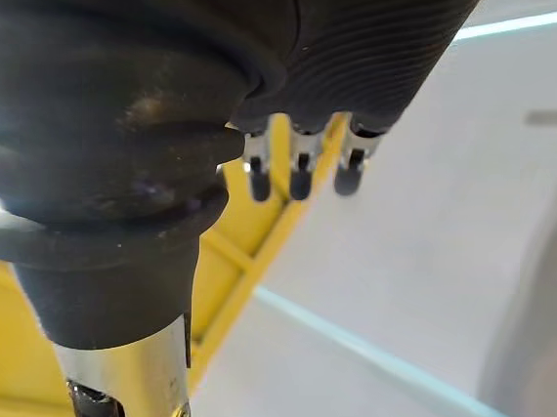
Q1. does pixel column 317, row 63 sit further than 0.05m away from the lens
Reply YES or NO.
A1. YES

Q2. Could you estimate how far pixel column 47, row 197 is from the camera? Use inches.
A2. It's 2.0in away.

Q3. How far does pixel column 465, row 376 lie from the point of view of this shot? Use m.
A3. Approximately 0.600m.

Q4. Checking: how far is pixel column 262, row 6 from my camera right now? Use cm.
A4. About 5.3cm from the camera.

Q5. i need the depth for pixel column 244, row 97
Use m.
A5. The depth is 0.069m.

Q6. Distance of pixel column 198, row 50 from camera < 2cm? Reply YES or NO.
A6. NO

